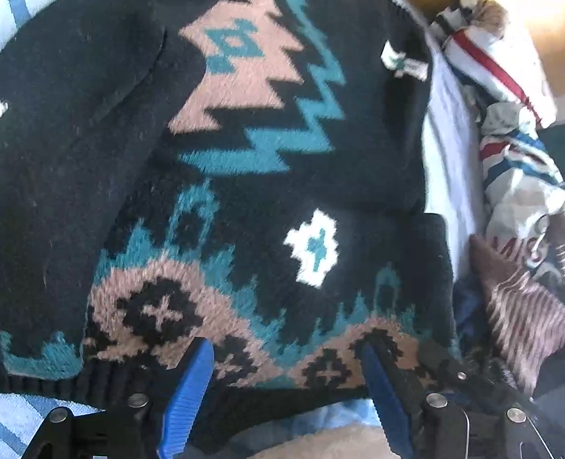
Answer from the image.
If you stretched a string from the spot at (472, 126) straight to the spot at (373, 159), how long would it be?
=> I get 0.420 m.
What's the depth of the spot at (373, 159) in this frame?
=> 0.249 m or so.
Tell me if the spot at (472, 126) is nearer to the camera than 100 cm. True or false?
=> True.
